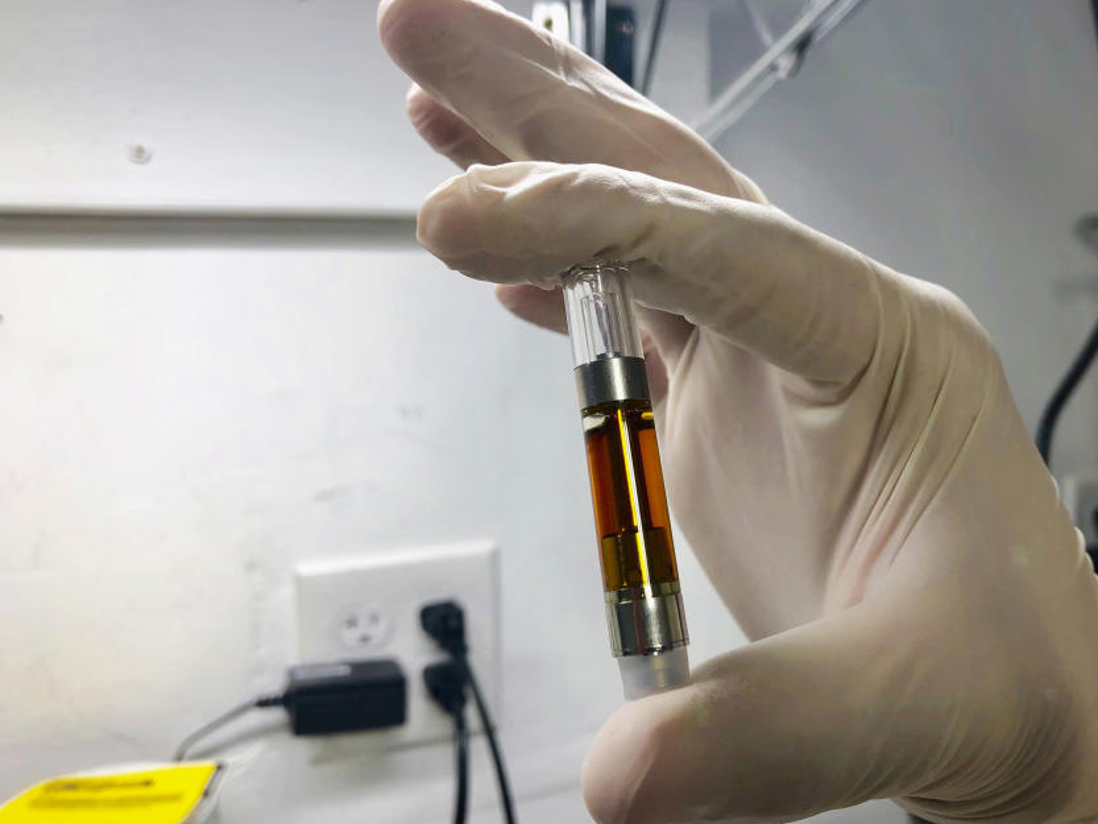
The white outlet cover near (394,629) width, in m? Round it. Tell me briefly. Maybe 0.12 metres.
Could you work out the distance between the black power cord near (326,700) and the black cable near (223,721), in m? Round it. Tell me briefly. Approximately 0.06 metres.
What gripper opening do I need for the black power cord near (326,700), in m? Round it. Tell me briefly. Approximately 0.04 metres.
